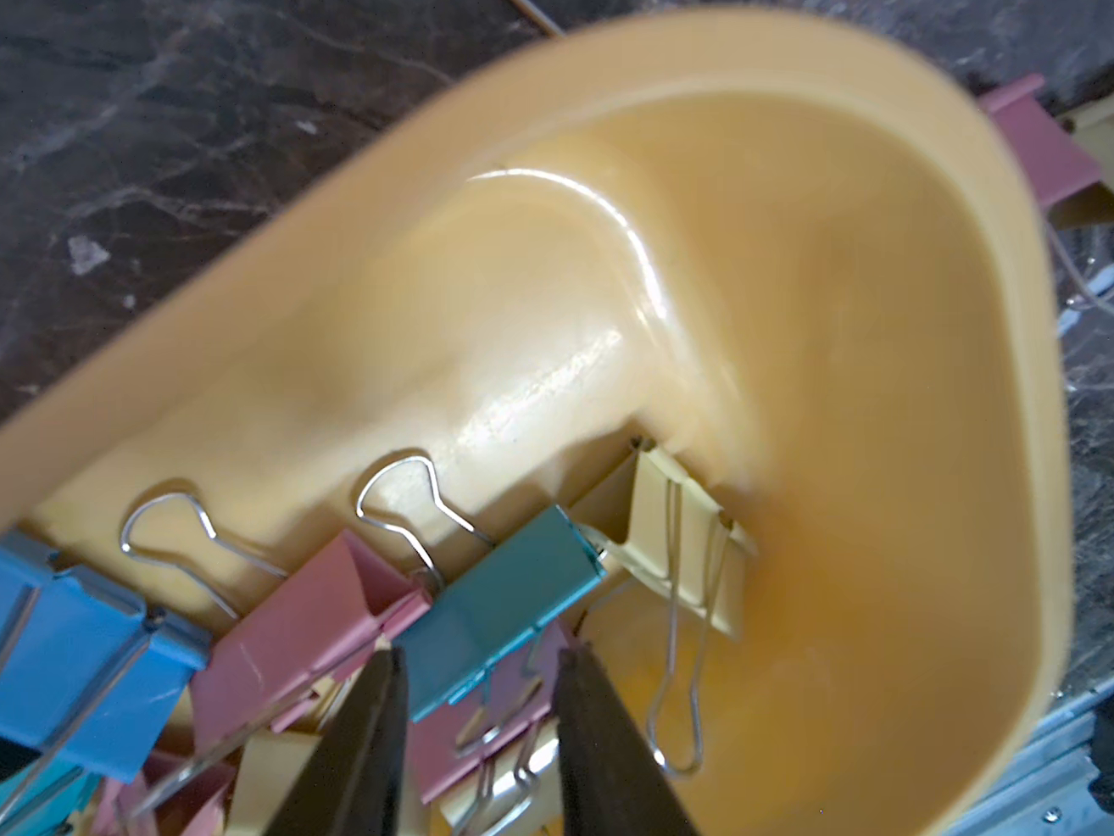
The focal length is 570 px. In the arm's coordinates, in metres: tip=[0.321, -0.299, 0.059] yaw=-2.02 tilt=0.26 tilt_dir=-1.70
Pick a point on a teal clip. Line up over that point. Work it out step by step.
Teal clip: pixel (498, 608)
Where the gripper would land: (439, 525)
Gap right in the image: about 0.010 m
Gap up in the image: about -0.014 m
Image right, in the arm's axes = (cos(yaw), sin(yaw)) = (cos(-2.02), sin(-2.02)) = (-0.434, -0.901)
Image up, in the arm's axes = (-sin(yaw), cos(yaw)) = (0.901, -0.434)
Move = gap right * image right + gap up * image up = 0.010 * (-0.434, -0.901) + (-0.014) * (0.901, -0.434) = (-0.017, -0.003) m
Goal = tip + move = (0.321, -0.299) + (-0.017, -0.003) = (0.304, -0.302) m
Length of the move = sqrt((-0.017)^2 + (-0.003)^2) = 0.017 m
Lined up to begin with (within 0.02 m)? 0.017 < 0.02, so yes
